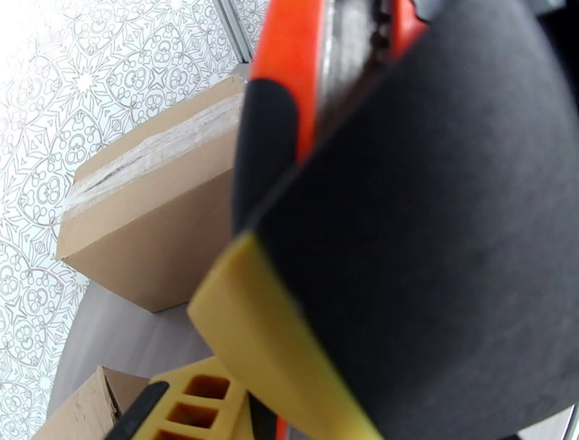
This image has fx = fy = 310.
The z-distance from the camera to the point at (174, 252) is twenty-five centimetres.
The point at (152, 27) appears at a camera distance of forty-two centimetres.
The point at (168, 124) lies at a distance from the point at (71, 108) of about twenty-six centimetres.
